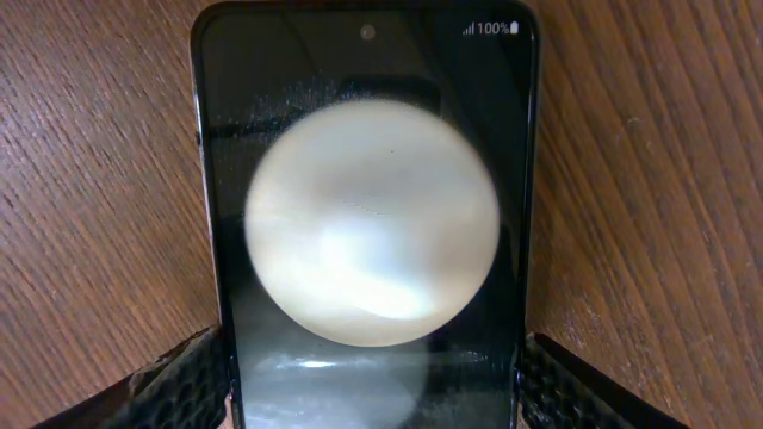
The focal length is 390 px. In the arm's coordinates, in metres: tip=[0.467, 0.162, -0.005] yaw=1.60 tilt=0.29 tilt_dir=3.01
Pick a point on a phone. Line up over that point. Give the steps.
Phone: at (422, 60)
Spot straight below the gripper: (378, 352)
Offset right in the picture ≈ 0.009 m
Offset up in the picture ≈ 0.068 m
Picture right, in the arm's axes = (cos(yaw), sin(yaw)) = (cos(1.60), sin(1.60)) = (-0.029, 1.000)
Picture up, in the arm's axes = (-sin(yaw), cos(yaw)) = (-1.000, -0.029)
Move = offset right * picture right + offset up * picture up = 0.009 * (-0.029, 1.000) + 0.068 * (-1.000, -0.029) = (-0.068, 0.007) m
New position = tip + move = (0.467, 0.162) + (-0.068, 0.007) = (0.399, 0.169) m
Length of the move = sqrt((-0.068)^2 + 0.007^2) = 0.068 m
Lined up before the move (within 0.02 m)? 0.068 >= 0.02, so no
